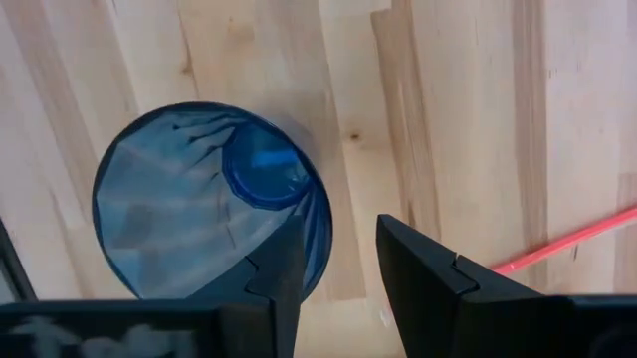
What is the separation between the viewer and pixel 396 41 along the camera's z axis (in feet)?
0.652

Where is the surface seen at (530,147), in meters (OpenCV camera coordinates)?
(0.138, -0.020, 0.209)

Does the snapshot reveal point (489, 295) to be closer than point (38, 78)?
Yes

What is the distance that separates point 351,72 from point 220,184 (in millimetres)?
111

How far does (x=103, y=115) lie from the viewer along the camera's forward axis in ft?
0.740

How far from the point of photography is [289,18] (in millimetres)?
200

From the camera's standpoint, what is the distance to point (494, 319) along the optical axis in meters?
0.050

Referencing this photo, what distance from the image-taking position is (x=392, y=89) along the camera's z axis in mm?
206

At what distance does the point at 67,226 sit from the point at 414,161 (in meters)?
0.268

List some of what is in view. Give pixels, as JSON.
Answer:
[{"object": "cup", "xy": [208, 199]}]

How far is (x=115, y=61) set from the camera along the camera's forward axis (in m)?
0.215

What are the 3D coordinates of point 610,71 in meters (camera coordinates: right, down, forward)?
(0.177, -0.065, 0.194)

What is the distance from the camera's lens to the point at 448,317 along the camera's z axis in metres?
0.064

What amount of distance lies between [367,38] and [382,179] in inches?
3.60

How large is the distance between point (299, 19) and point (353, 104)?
6.3 centimetres

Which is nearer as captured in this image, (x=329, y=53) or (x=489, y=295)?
(x=489, y=295)

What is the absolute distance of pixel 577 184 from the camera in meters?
0.212

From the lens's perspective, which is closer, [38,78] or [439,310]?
[439,310]
